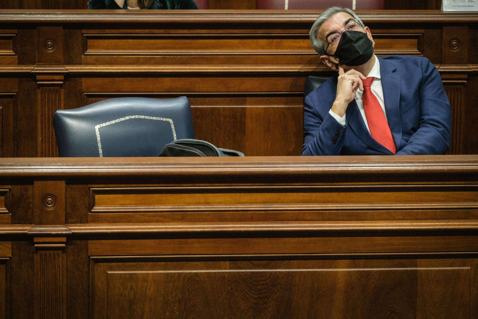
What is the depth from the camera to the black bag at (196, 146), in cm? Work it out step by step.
Edge pixels: (159, 155), (244, 154)
Real size across the view ≈ 28.9 cm
Size in pixels = √((244 − 159)² + (155 − 154)²) = 85 px
Focal length ≈ 2130 px
Distance = focal length × real size / size in pixels = 2130 × 28.9 / 85 = 724.2 cm
